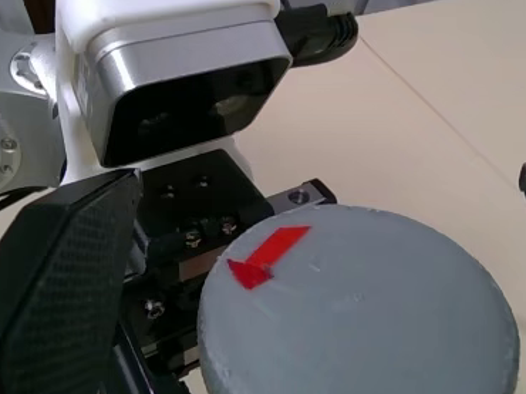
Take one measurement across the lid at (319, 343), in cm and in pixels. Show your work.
Actual size ≈ 4.7 cm
Edges: (198, 343), (519, 343)
Size in the image = 519 - 198 = 321 px
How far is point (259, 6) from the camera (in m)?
0.123
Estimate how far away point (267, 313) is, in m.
0.079
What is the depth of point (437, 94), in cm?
51.5
